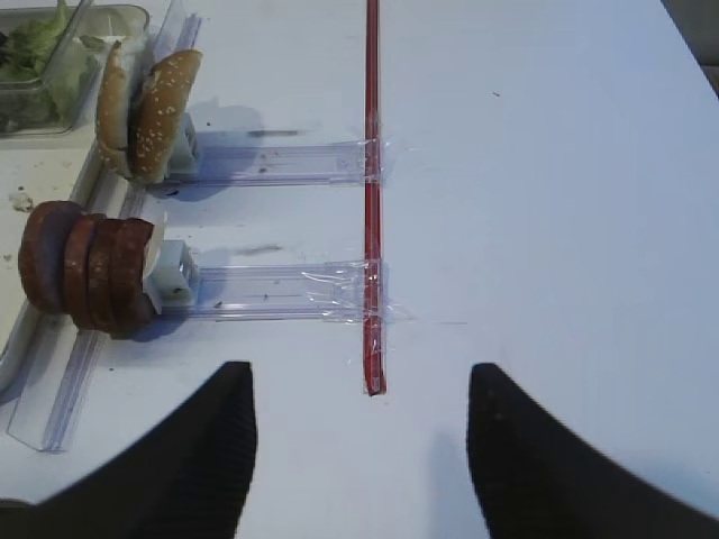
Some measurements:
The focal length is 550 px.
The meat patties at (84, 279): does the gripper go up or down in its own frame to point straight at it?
down
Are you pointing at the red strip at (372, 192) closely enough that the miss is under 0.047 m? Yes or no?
yes
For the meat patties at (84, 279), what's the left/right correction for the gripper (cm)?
13.9 cm left
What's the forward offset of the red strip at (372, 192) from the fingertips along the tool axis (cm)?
27.3 cm
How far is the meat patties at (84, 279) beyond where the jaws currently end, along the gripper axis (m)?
0.157 m
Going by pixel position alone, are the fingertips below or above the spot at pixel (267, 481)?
above
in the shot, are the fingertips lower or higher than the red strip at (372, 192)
lower
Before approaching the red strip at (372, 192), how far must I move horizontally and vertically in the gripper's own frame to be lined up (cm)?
0.9 cm right; 2.8 cm down
